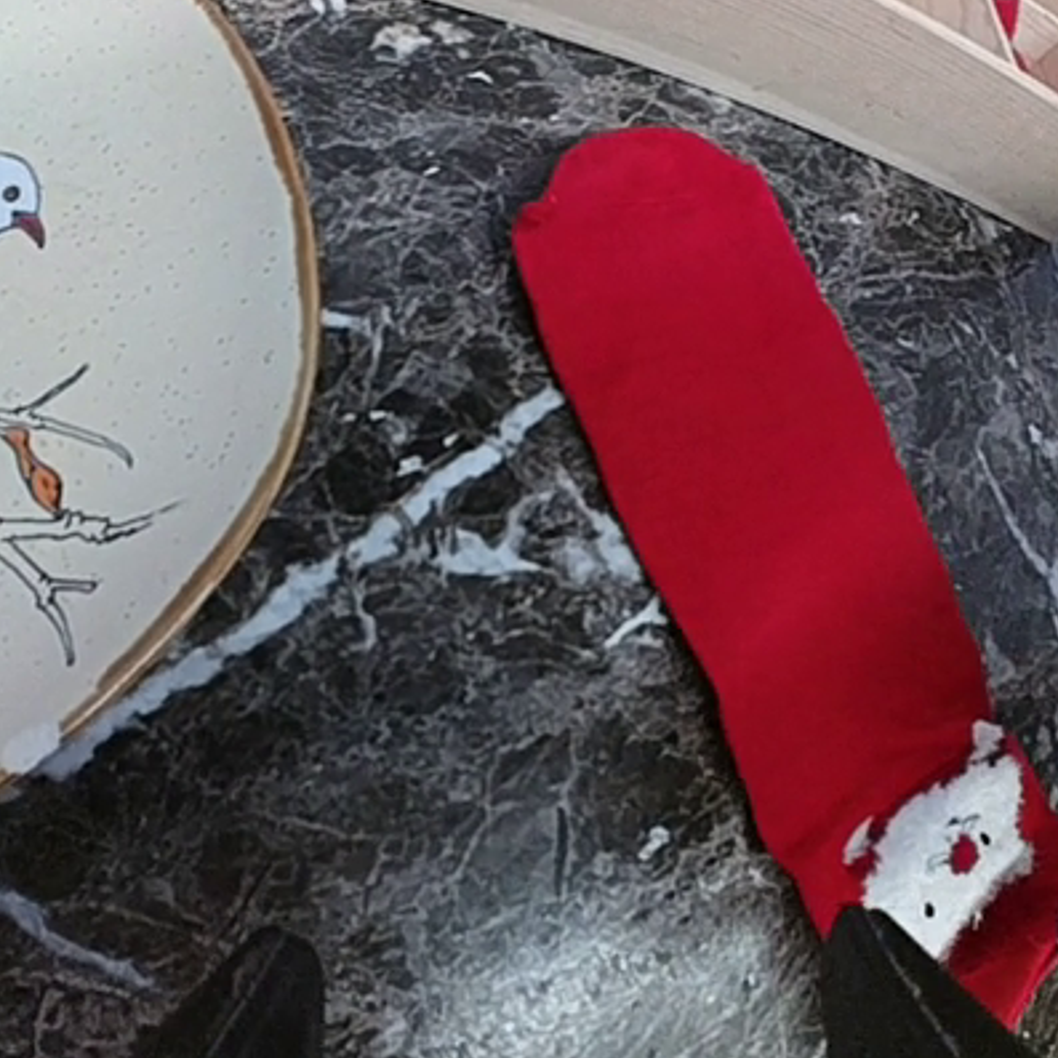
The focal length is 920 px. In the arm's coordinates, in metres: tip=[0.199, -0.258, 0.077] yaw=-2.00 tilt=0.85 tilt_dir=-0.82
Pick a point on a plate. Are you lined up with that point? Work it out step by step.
Plate: pixel (22, 313)
Going straight down, the gripper lands at: (413, 902)
Error right in the image ≈ -0.081 m
Error up in the image ≈ 0.097 m
Image right, in the arm's axes = (cos(yaw), sin(yaw)) = (cos(-2.00), sin(-2.00)) = (-0.416, -0.909)
Image up, in the arm's axes = (-sin(yaw), cos(yaw)) = (0.909, -0.416)
Move = error right × image right + error up × image up = -0.081 × (-0.416, -0.909) + 0.097 × (0.909, -0.416) = (0.122, 0.033) m
New position = tip + move = (0.199, -0.258) + (0.122, 0.033) = (0.321, -0.225) m
Distance to move = √(0.122² + 0.033²) = 0.126 m
Lined up (within 0.02 m)? 0.126 ≥ 0.02, so no
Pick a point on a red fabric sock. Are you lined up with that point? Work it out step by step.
Red fabric sock: pixel (710, 371)
Going straight down, the gripper lands at: (413, 902)
Error right in the image ≈ 0.062 m
Error up in the image ≈ 0.111 m
Image right, in the arm's axes = (cos(yaw), sin(yaw)) = (cos(-2.00), sin(-2.00)) = (-0.416, -0.909)
Image up, in the arm's axes = (-sin(yaw), cos(yaw)) = (0.909, -0.416)
Move = error right × image right + error up × image up = 0.062 × (-0.416, -0.909) + 0.111 × (0.909, -0.416) = (0.075, -0.103) m
New position = tip + move = (0.199, -0.258) + (0.075, -0.103) = (0.274, -0.361) m
Distance to move = √(0.075² + (-0.103)²) = 0.127 m
Lined up (within 0.02 m)? 0.127 ≥ 0.02, so no
